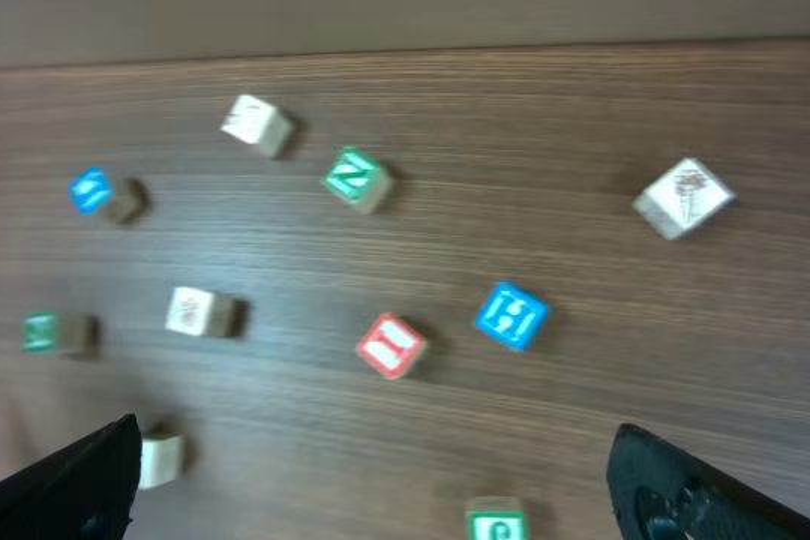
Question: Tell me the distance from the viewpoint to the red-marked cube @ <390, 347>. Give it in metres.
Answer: 0.296 m.

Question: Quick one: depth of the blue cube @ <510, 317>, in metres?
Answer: 0.281 m.

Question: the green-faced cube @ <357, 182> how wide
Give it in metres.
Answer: 0.039 m.

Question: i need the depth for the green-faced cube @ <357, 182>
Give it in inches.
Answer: 12.5 in.

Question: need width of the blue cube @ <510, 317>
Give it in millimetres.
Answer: 33 mm.

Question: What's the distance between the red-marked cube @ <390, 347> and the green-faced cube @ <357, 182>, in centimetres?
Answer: 10.8 cm.

